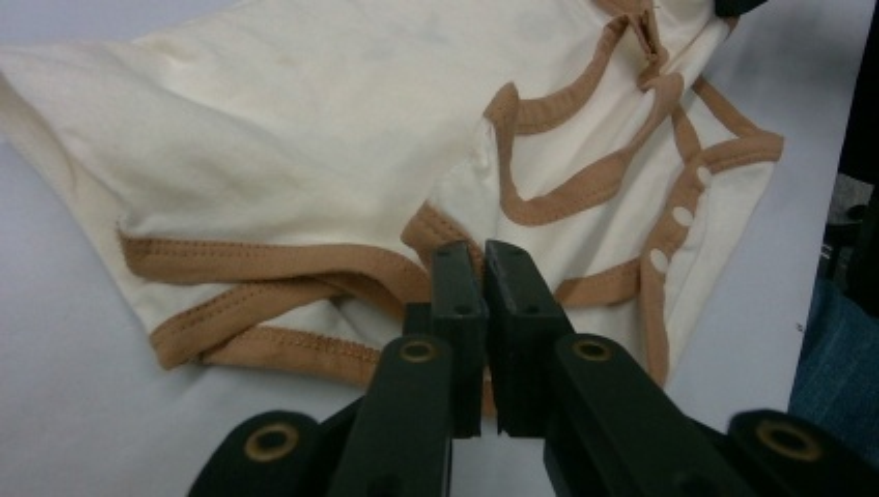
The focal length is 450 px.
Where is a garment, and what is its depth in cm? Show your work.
Pixel: (312, 133)
Opposite edges: (57, 192), (761, 192)
Apparent size = 761 − 57 = 704 px
True size ≈ 26.2 cm
Depth = focal length × true size / apparent size = 450 × 26.2 / 704 = 16.7 cm
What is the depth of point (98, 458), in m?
0.104
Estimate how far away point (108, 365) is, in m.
0.114
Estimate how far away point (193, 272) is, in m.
0.129
